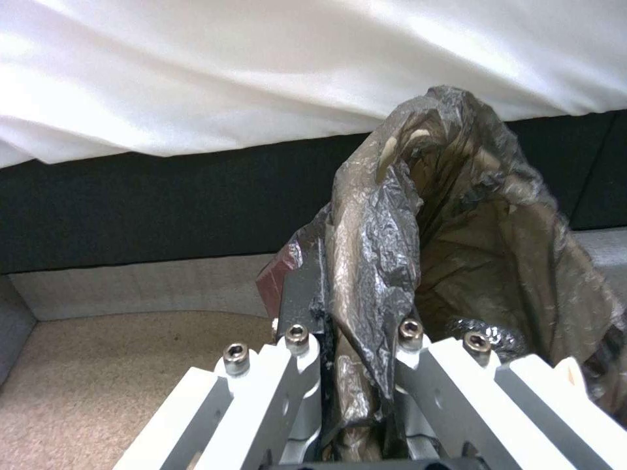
### Camera-to-crinkled black bag @ (483, 215) range (millimetres)?
178 millimeters.

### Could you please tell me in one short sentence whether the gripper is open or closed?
The gripper is partly closed, with its jaws on either side of the bunched plastic.

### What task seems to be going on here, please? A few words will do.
Handling a trash bag liner

### Range to the point at (505, 36) (millimetres)?
262 millimeters.

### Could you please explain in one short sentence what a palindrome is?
A palindrome is a word or phrase that reads the same forwards and backwards, such as "level".

### What is the direct line distance between the point at (407, 166) and the point at (470, 30) (millimetres)?
165 millimeters.

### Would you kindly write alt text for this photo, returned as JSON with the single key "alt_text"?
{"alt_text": "A robot gripper with white and grey jaws at the edge of a bin-like shape lined with dark translucent plastic, with white fabric and a black panel behind."}

### How far is the point at (505, 36) from the crinkled black bag @ (483, 215) (millimetres)?
158 millimeters.

